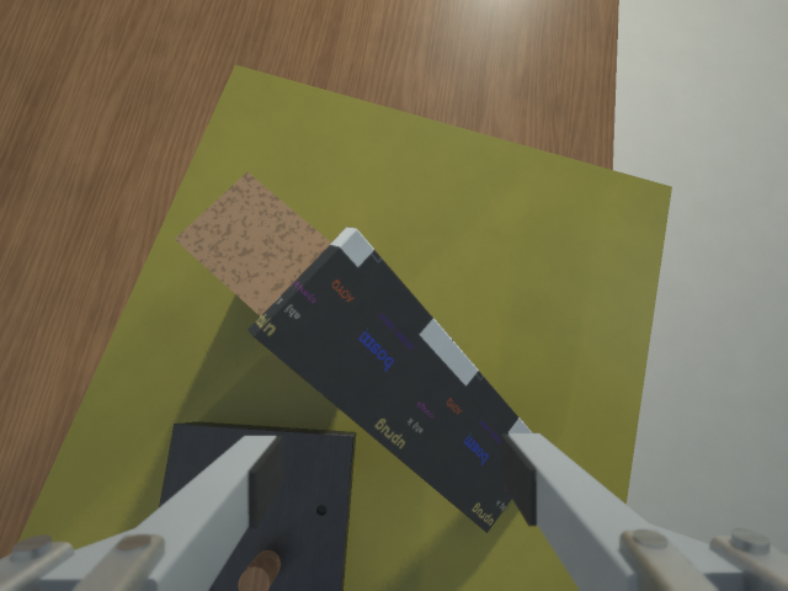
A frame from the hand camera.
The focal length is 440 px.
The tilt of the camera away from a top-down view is 14 deg.
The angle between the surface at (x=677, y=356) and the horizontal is 0 deg.
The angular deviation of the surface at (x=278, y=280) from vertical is 90 deg.
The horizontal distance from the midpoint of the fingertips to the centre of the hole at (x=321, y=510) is 55mm.
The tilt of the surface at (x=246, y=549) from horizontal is 0 deg.
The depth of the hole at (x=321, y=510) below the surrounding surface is 7mm.
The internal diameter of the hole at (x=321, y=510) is 6mm.
